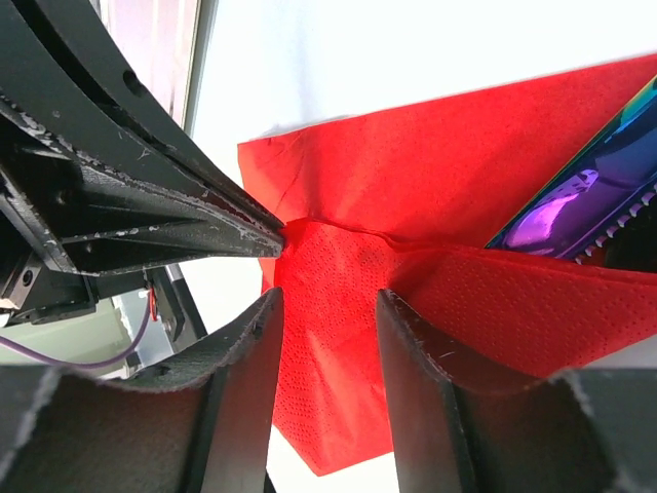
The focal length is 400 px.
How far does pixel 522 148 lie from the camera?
0.102 metres

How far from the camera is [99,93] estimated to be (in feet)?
0.392

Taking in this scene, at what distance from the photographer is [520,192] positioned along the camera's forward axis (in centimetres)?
10.6

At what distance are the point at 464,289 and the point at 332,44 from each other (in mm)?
101

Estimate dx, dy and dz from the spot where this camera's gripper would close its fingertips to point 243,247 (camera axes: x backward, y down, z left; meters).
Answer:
(-0.021, -0.018, 0.037)

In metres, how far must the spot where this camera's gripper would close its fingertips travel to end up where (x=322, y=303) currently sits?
0.034

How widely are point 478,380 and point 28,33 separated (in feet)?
0.423

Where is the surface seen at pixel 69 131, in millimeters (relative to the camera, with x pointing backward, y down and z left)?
(-107, -32, 71)

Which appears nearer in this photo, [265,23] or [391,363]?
[391,363]

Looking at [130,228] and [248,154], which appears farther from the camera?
[248,154]

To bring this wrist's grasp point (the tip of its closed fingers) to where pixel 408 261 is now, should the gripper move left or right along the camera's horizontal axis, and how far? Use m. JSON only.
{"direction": "right", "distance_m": 0.027}

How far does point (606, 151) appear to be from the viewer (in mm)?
86

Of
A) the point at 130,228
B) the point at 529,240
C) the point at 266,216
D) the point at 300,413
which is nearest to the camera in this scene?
the point at 529,240

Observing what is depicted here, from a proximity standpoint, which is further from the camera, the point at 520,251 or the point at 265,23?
the point at 265,23

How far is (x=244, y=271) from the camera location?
0.271 meters

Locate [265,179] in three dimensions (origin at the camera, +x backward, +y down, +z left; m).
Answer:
(-0.208, -0.036, 0.035)

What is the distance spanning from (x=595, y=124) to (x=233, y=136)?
194 millimetres

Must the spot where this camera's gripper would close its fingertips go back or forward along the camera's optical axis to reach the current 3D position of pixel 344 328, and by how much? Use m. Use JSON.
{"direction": "forward", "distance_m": 0.027}

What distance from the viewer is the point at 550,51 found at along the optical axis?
91 millimetres

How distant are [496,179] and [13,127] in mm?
133

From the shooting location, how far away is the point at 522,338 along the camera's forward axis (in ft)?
0.362

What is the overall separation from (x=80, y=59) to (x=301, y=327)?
0.441 feet

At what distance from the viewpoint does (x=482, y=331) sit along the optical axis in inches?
4.72

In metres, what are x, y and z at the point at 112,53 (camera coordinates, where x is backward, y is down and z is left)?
(-0.124, -0.061, 0.069)

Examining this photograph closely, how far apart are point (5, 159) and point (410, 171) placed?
4.68 inches

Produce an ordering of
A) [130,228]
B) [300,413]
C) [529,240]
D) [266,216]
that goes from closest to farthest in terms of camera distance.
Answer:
1. [529,240]
2. [130,228]
3. [266,216]
4. [300,413]

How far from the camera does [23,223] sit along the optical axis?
13.4 centimetres
